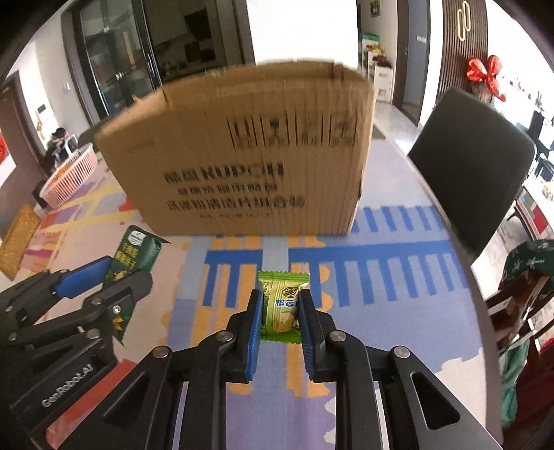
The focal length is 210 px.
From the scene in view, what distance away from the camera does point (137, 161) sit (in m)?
0.146

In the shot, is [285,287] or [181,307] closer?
[285,287]

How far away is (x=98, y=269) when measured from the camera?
11.9 cm

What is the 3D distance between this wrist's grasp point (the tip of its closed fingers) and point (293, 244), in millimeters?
94

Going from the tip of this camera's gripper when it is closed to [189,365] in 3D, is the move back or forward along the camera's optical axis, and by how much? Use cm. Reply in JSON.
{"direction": "back", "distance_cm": 6.7}

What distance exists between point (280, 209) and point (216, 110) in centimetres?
10.1

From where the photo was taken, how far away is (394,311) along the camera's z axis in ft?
0.534

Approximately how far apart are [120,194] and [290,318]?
0.408 metres

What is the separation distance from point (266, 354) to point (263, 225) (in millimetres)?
120

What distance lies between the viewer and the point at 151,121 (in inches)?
4.55

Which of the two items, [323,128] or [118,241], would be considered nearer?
[323,128]

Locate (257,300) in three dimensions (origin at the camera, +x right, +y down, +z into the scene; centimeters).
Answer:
(-1.1, 3.1, 10.1)

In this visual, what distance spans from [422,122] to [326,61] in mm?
2599

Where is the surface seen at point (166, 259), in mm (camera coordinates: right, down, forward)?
(-131, 24, 222)

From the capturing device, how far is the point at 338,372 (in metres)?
0.061

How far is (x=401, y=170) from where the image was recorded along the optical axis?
0.280 metres

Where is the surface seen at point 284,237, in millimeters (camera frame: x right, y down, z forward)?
(4, -1, 223)

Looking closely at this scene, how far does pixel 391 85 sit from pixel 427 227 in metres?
3.514

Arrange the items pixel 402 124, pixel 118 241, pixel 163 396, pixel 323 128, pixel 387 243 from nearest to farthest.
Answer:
pixel 163 396
pixel 323 128
pixel 387 243
pixel 118 241
pixel 402 124

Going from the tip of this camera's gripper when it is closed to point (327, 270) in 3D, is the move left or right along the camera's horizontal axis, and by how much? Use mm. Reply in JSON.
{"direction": "right", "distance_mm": 43}

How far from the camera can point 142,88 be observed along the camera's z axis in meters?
1.074

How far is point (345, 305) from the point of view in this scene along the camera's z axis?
0.569 feet

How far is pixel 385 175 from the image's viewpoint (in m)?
0.274

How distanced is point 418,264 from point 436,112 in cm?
61.0

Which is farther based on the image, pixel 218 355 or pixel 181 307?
pixel 181 307

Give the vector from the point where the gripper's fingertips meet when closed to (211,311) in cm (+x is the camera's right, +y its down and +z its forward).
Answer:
(-6.4, 3.0, 5.2)

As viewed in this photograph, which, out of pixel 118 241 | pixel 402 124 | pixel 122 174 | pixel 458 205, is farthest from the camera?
pixel 402 124
